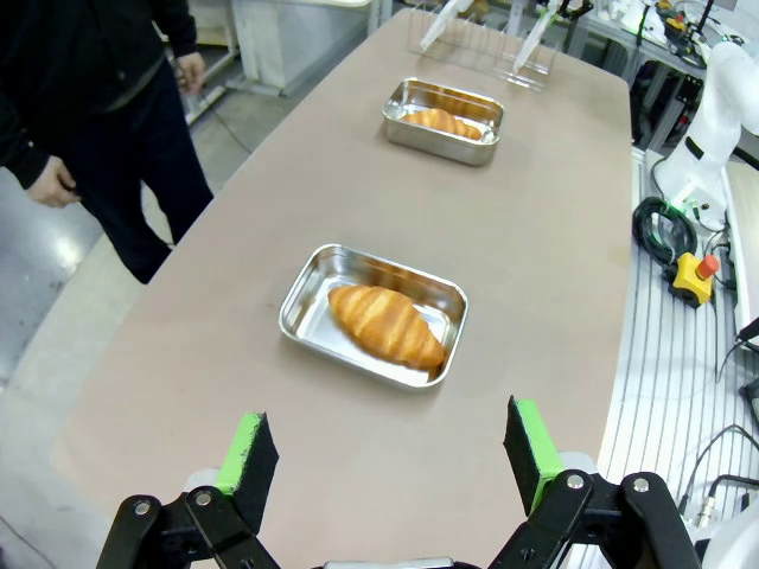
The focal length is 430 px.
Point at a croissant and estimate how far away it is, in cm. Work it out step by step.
Location: (381, 319)
Edges: (352, 286), (426, 369)
Span in the image = √((426 - 352)² + (369 - 286)²) = 111 px
Physical span ≈ 12.4 cm
Distance from the camera = focal length × physical span / span in the image = 430 × 12.4 / 111 = 48.0 cm
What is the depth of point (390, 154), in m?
0.65
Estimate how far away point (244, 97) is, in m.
2.15
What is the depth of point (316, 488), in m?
0.40
